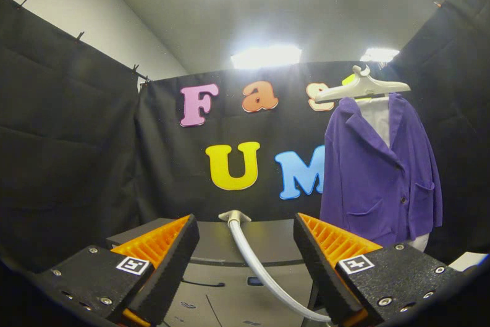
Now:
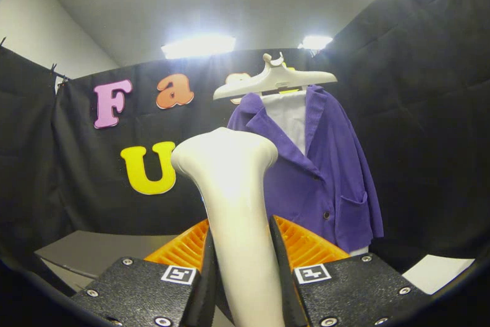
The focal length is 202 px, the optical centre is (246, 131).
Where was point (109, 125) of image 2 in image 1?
[195, 124]
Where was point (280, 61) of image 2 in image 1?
[366, 72]
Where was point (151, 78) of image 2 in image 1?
[236, 83]
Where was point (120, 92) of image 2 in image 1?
[207, 94]
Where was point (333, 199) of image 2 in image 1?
[409, 186]
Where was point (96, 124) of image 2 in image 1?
[182, 122]
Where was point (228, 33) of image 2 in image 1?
[297, 45]
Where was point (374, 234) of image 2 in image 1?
[434, 223]
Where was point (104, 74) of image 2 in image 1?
[189, 77]
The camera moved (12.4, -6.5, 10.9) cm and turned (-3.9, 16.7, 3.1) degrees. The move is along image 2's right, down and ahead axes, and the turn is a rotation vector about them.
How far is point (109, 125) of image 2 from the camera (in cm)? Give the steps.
Same point in image 1: (195, 124)
Lens distortion: too large to triangulate
Depth by eye ≈ 94.6 cm
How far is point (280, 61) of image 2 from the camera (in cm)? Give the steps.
Same point in image 1: (366, 72)
Lens distortion: too large to triangulate
Depth by eye ≈ 59.7 cm
